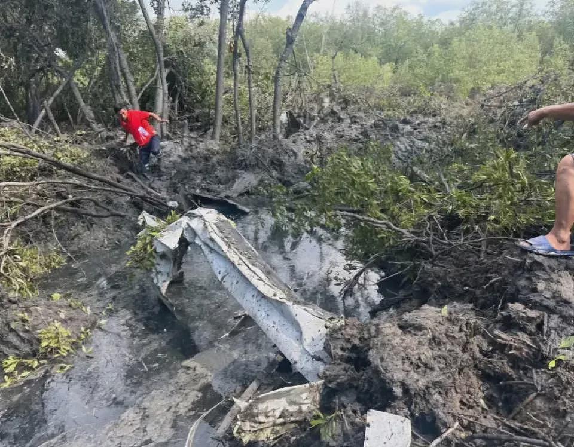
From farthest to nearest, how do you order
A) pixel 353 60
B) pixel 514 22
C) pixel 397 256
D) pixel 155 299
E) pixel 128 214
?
pixel 514 22 > pixel 353 60 > pixel 128 214 > pixel 155 299 > pixel 397 256

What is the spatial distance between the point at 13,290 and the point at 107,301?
1000mm

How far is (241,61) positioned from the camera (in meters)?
18.0

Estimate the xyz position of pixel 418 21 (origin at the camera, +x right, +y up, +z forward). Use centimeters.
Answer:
(893, 1367, 3147)

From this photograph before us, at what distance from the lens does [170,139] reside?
1180 centimetres

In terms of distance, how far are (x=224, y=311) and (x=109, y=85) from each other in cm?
1189

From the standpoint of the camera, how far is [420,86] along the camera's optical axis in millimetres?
16031

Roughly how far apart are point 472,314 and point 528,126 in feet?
4.90

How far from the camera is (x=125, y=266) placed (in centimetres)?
652

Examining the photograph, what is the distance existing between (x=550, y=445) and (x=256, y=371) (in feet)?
8.06

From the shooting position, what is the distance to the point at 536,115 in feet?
11.0

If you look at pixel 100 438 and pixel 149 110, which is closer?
pixel 100 438

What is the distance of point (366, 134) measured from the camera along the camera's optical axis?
11422 millimetres

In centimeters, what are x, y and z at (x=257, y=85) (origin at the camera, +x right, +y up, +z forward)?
(-98, 457, 1541)

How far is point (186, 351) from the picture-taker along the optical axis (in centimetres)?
458

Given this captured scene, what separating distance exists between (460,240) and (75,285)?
4817 millimetres

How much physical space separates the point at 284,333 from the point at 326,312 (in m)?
0.37

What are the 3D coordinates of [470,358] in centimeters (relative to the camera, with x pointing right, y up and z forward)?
(106, -79, 270)

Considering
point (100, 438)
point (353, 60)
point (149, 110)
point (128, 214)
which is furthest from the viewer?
point (353, 60)

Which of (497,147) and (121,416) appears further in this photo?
(497,147)

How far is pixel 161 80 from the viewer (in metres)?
12.4

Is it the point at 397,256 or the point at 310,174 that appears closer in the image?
the point at 397,256

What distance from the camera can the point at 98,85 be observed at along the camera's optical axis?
14.8 meters
